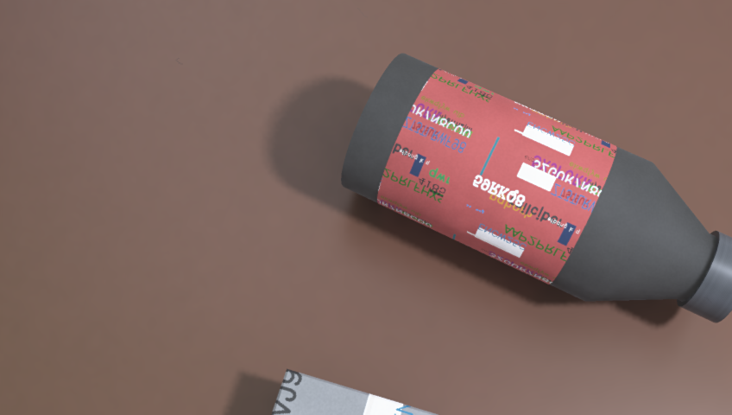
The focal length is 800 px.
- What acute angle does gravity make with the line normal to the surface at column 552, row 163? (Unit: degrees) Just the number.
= 5
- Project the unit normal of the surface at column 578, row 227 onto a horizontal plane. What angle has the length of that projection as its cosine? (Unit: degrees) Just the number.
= 52
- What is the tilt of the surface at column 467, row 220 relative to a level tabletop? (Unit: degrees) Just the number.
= 70
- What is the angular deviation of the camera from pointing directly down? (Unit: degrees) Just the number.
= 25
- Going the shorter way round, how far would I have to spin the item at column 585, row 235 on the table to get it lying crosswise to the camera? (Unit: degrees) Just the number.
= 27
